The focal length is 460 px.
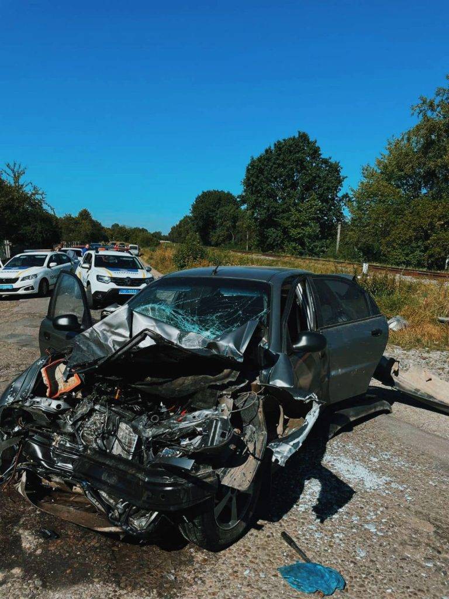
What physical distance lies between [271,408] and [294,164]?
54918 mm

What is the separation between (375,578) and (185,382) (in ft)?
5.23

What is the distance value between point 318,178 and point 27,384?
5417 cm

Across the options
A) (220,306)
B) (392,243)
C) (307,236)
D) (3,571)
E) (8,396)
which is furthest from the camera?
(307,236)

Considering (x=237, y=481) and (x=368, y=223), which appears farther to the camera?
(x=368, y=223)

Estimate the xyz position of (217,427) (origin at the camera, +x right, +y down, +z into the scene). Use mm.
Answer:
(-41, 717, 2557)

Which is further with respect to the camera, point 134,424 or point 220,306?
point 220,306

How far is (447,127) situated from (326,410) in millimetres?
36357

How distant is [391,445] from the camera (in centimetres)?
459

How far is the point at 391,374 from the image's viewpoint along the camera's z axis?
5801mm

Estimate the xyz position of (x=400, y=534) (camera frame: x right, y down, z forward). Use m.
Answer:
(1.18, 1.58, 3.06)

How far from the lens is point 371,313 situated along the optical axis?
536cm

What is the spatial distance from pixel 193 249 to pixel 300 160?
33.3 meters

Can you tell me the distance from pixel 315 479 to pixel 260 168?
55.8 m

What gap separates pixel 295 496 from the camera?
3.50m

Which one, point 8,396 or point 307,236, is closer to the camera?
point 8,396

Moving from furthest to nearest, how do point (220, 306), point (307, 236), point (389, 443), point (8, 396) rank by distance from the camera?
point (307, 236) → point (389, 443) → point (220, 306) → point (8, 396)

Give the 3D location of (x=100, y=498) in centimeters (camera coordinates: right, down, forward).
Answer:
(-70, 111, 255)

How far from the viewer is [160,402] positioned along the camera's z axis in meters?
3.10

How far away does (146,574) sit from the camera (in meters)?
2.56

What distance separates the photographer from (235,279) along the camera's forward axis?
4.18 meters

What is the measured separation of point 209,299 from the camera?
4.05 metres

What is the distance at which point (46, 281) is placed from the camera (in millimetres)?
17219
